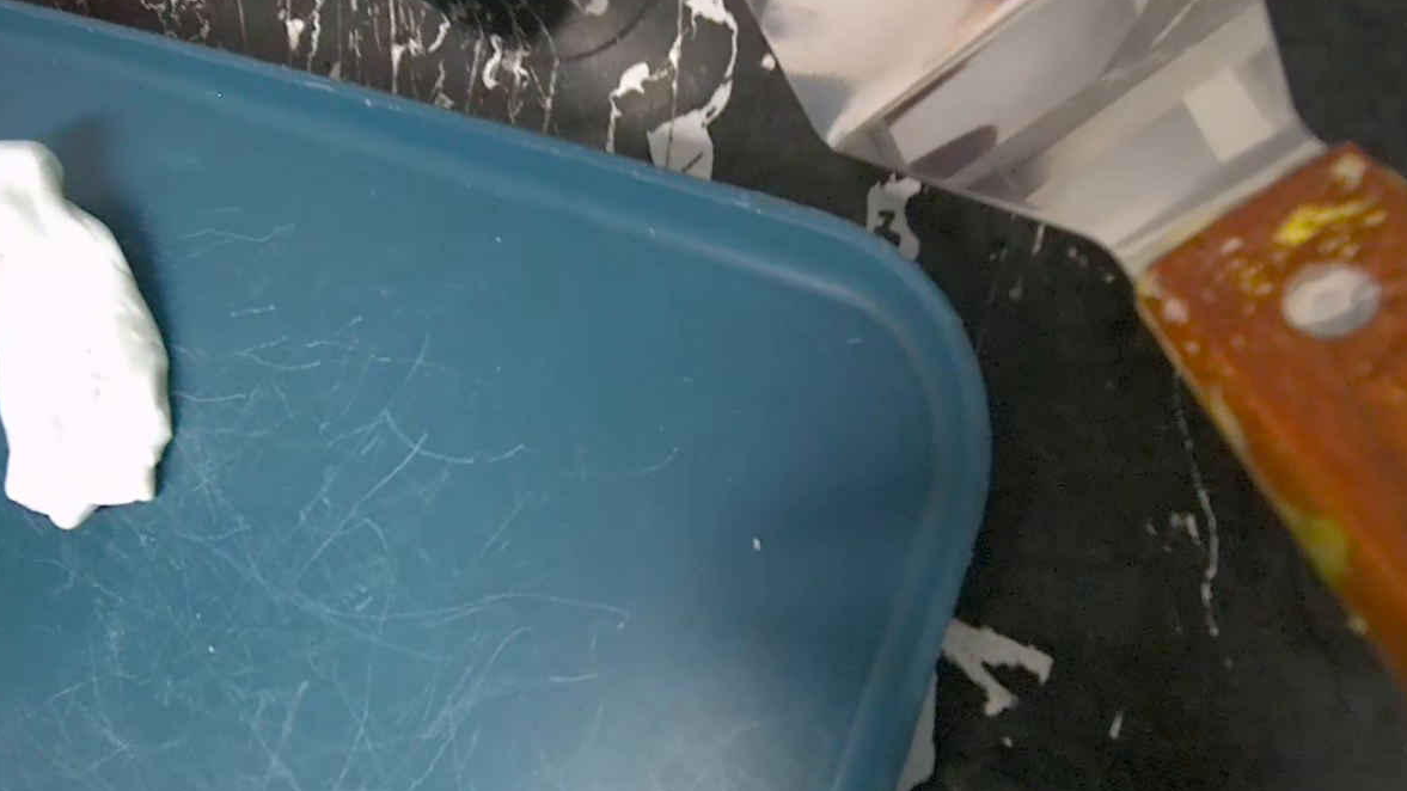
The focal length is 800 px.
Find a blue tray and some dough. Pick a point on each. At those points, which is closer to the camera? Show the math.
Blue tray: pixel (521, 595), depth: about 15.7 cm
Dough: pixel (75, 337), depth: about 20.2 cm
Comparison: 15.7 < 20.2
Answer: blue tray
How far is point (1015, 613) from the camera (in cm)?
12.6
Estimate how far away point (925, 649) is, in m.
0.124
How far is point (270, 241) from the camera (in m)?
0.191
